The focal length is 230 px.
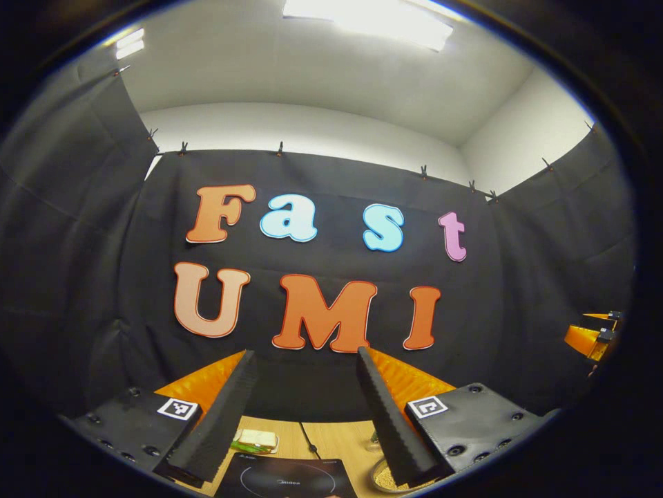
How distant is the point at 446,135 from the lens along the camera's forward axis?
2037 mm

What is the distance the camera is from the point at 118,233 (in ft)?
1.958

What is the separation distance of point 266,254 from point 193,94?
7.740ft

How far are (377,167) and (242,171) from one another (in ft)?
2.238

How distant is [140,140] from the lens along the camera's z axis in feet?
2.309

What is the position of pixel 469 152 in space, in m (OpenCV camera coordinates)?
(1.640, -1.228, 1.946)

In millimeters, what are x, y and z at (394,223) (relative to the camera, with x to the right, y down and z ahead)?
(270, -124, 916)

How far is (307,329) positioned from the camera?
0.723 meters

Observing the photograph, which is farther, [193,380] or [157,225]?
[157,225]

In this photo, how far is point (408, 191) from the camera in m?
1.015

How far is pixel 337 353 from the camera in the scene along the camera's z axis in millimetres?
711

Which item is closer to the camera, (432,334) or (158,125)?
(432,334)

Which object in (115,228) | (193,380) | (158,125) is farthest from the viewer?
(158,125)

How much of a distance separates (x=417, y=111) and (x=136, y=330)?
292.5 cm

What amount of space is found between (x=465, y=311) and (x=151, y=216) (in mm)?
1417

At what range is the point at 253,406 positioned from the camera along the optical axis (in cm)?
59.6

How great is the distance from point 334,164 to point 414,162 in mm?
1154

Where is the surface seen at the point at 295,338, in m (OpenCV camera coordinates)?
(-0.118, 0.355, 0.705)

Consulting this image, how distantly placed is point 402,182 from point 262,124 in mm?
1410

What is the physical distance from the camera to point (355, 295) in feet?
2.544

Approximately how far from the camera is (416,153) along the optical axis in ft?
6.078

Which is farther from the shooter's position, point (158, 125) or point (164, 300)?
point (158, 125)

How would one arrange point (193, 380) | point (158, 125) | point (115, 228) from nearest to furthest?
point (193, 380) → point (115, 228) → point (158, 125)
